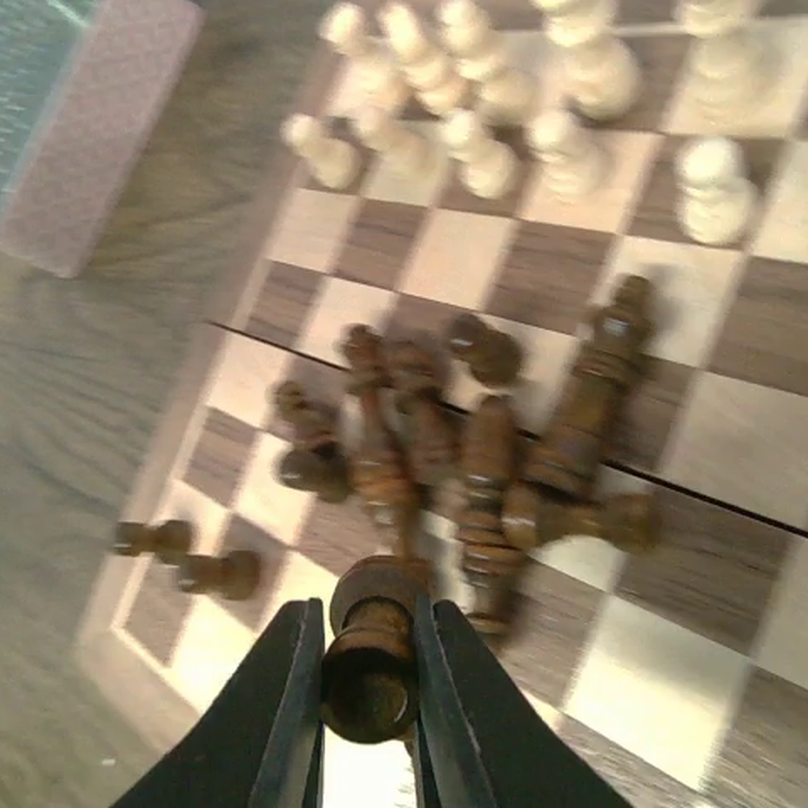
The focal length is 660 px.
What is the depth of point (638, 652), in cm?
14.7
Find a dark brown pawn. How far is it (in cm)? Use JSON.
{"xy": [492, 354], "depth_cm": 16.8}
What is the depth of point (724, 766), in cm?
13.3
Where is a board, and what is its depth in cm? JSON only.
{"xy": [717, 669], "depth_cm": 13.8}
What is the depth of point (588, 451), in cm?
15.1
